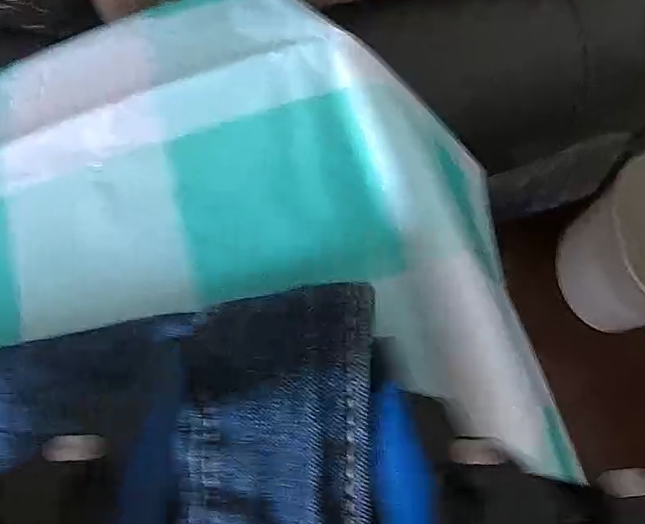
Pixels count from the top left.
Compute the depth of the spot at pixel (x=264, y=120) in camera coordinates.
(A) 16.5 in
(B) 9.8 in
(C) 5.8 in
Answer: (C)
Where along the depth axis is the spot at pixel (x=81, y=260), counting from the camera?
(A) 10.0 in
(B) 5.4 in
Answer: (B)
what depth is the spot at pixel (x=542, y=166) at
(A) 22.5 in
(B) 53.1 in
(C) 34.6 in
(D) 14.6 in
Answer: (A)
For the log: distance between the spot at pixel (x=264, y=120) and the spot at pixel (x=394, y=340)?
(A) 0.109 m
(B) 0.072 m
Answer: (B)
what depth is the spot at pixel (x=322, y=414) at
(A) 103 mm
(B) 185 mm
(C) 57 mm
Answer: (A)
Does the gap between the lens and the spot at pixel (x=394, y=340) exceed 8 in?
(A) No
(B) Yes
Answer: (A)
